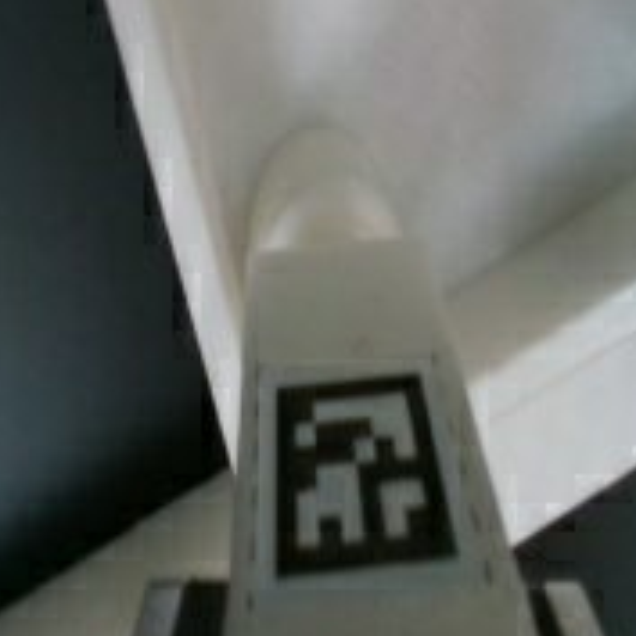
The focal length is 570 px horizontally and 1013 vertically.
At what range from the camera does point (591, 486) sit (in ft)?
0.42

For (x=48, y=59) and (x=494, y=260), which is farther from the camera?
(x=494, y=260)

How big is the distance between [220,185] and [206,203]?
0.01 meters

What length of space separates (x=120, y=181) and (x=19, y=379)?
3.7cm

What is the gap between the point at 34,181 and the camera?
0.408 ft

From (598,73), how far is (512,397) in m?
0.05

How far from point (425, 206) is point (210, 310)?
5.5 centimetres

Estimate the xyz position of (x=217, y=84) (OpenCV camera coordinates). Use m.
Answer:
(-0.022, -0.029, 0.125)

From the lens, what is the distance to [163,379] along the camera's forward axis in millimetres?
139

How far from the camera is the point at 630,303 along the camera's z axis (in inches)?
4.76

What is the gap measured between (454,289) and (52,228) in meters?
0.10

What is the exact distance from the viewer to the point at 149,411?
14.0cm

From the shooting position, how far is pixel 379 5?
0.13 metres

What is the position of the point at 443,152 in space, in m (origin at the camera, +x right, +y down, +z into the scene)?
(0.030, -0.022, 0.135)

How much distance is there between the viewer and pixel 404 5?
0.13 meters

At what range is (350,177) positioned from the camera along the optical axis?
113mm

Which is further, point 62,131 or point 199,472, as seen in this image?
point 199,472

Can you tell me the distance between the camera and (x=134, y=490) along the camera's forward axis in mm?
144

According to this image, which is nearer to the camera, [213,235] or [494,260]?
[213,235]

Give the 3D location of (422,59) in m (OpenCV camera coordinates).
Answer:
(0.024, -0.033, 0.130)

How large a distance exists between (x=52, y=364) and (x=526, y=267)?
0.372ft
